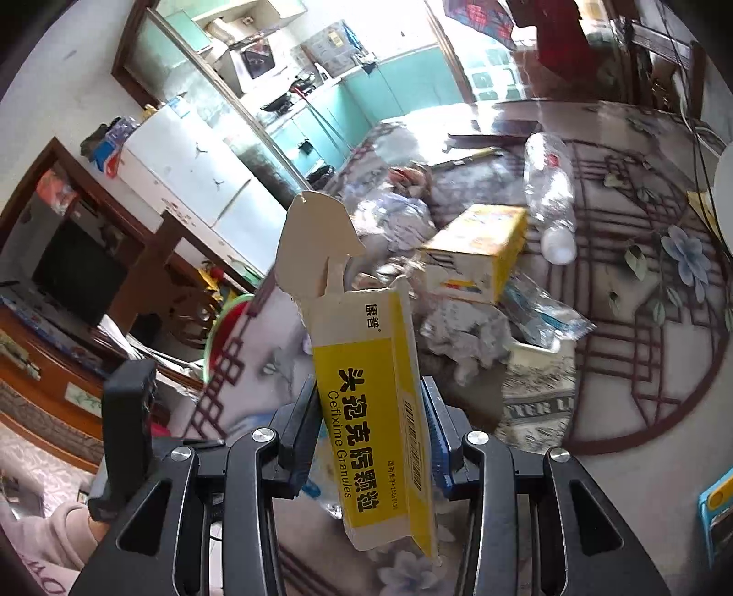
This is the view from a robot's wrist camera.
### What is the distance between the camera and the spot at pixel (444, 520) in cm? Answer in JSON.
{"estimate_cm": 16.8}

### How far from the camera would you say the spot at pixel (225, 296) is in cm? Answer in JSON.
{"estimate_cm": 196.0}

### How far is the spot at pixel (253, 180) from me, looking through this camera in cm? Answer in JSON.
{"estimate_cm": 166.9}

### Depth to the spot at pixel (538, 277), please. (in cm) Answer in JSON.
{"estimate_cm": 23.5}

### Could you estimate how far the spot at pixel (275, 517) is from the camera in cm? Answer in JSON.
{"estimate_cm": 23.0}

